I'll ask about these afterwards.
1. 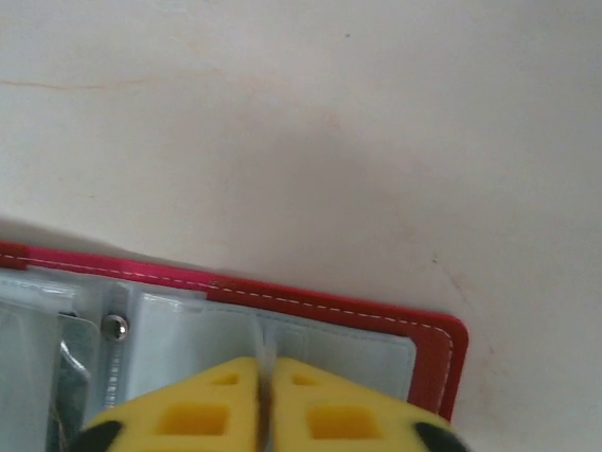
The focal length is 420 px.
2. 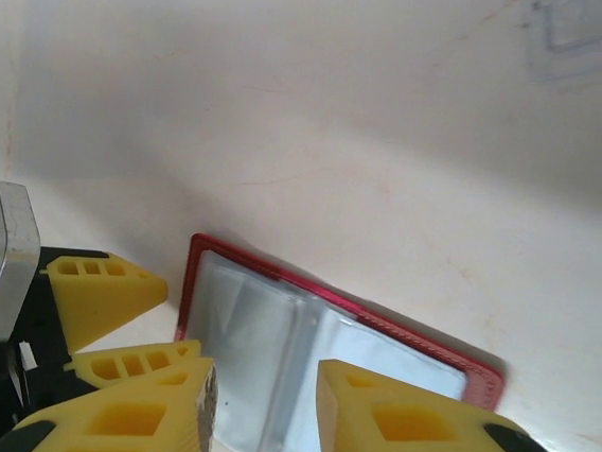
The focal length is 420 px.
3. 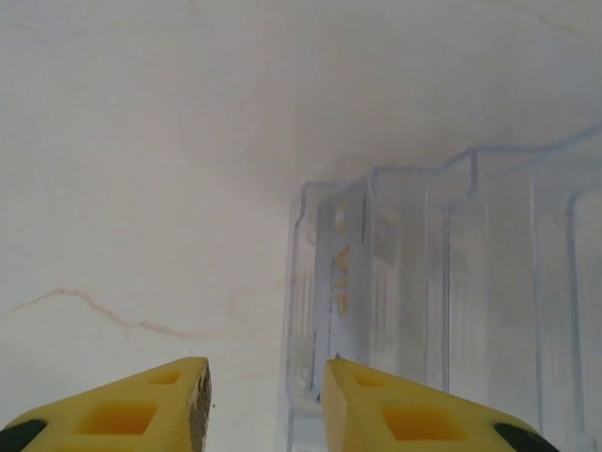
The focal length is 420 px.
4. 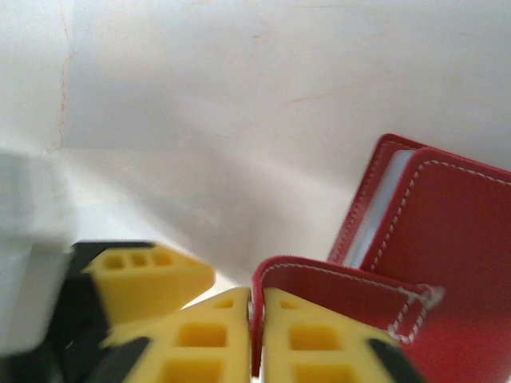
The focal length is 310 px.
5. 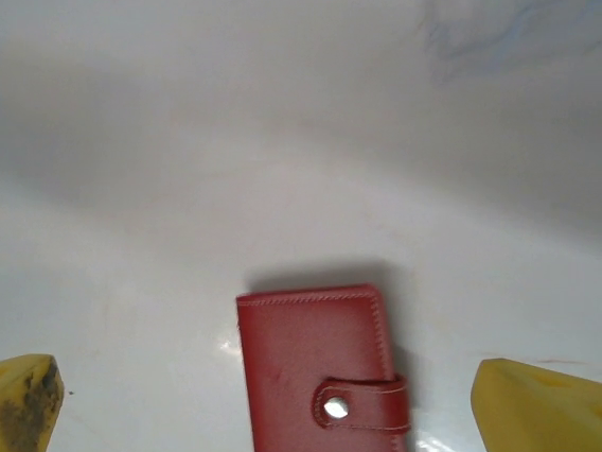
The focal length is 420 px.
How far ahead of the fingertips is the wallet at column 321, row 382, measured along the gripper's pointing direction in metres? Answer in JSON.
{"answer_m": 0.072}
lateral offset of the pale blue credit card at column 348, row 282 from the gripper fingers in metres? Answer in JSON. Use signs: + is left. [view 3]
{"left_m": -0.038}
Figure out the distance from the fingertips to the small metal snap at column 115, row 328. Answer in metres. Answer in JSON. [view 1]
{"answer_m": 0.036}
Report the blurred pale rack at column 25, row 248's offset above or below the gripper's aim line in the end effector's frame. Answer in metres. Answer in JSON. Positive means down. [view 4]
{"down_m": -0.026}
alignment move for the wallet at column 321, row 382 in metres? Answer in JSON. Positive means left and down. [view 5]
{"left_m": -0.026, "down_m": 0.079}
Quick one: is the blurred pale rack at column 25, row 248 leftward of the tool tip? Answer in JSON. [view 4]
{"answer": true}
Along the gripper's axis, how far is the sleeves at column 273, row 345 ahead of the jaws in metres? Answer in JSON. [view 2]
{"answer_m": 0.093}
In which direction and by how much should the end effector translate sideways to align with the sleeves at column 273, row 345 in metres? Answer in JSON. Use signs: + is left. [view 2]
{"left_m": -0.004}
